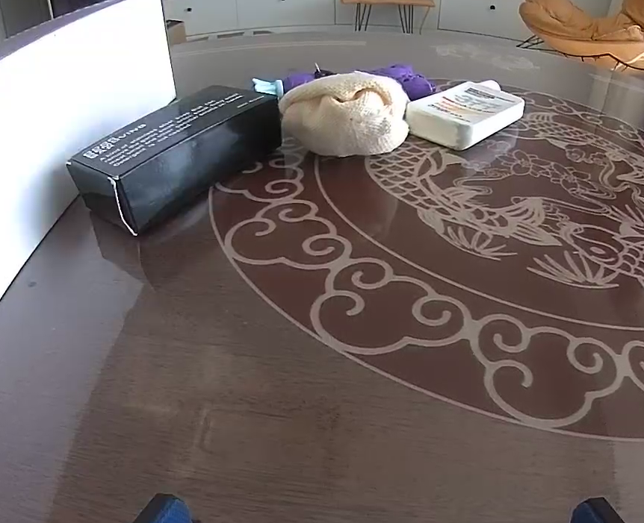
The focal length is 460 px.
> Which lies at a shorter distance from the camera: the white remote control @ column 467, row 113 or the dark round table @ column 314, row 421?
dark round table
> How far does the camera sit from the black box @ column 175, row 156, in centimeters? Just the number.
20.5
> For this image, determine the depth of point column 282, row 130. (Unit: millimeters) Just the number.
278
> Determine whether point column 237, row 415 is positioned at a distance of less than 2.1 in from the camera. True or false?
false
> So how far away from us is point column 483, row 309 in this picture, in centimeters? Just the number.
15.8
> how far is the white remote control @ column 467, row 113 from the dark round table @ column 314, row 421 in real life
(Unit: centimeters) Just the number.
21.4
